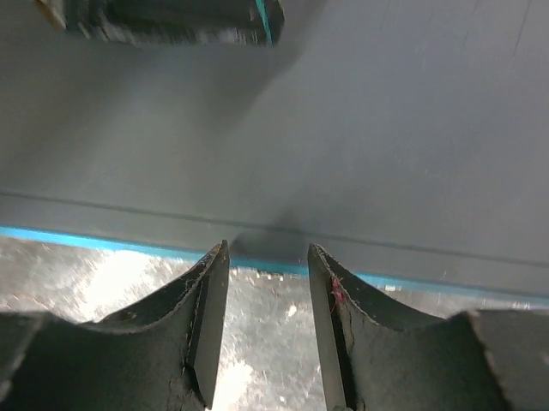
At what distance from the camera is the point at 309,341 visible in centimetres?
20.6

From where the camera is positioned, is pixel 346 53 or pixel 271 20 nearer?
pixel 271 20

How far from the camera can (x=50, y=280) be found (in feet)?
0.659

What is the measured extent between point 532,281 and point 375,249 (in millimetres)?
82

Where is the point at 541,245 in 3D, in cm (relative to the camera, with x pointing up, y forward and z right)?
(-2.0, 16.8, 13.6)

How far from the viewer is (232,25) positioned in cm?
12.0

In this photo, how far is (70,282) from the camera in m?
0.201

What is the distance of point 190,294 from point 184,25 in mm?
86

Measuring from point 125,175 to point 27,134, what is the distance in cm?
5.1

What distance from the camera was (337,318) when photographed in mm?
84

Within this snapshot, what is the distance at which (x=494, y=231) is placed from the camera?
0.549ft

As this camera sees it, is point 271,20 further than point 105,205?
No

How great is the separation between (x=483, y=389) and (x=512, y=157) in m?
0.175

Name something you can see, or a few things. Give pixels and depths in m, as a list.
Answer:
- switch (171, 20): 0.106 m
- grey table (111, 282): 0.202 m

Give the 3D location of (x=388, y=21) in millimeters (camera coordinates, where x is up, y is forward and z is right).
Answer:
(94, 169, 58)

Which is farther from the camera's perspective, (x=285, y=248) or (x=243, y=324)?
(x=243, y=324)

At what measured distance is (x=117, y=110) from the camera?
163 millimetres

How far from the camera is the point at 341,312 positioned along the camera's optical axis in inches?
3.17
